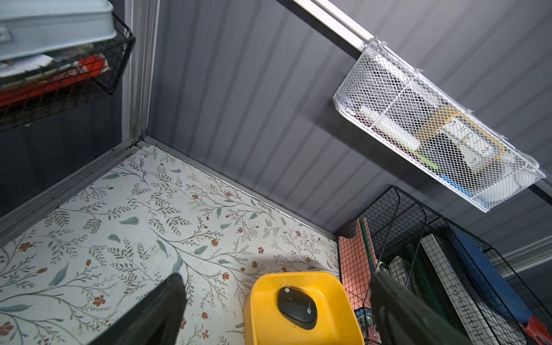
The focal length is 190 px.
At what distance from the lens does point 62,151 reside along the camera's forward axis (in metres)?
0.393

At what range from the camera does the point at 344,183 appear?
0.576 metres

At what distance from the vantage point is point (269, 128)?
0.521 metres

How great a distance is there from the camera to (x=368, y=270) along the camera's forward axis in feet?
1.562

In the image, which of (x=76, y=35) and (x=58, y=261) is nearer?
(x=76, y=35)

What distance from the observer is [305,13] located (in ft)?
1.255

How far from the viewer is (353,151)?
51.9cm

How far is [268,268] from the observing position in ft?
1.537

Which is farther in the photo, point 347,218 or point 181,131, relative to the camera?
point 347,218

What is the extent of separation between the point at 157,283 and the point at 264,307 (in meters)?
0.210

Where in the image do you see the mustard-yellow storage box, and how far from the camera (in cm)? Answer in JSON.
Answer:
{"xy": [268, 313], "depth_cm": 39.8}

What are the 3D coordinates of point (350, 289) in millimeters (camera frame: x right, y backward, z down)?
(194, -503, 287)

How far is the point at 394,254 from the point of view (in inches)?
26.61

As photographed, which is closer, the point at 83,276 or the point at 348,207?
the point at 83,276

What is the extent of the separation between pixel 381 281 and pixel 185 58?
54.5 centimetres

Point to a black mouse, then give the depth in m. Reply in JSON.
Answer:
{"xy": [297, 308], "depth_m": 0.409}

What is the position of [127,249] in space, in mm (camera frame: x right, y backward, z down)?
(-276, -359, 135)

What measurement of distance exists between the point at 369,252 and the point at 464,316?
225mm
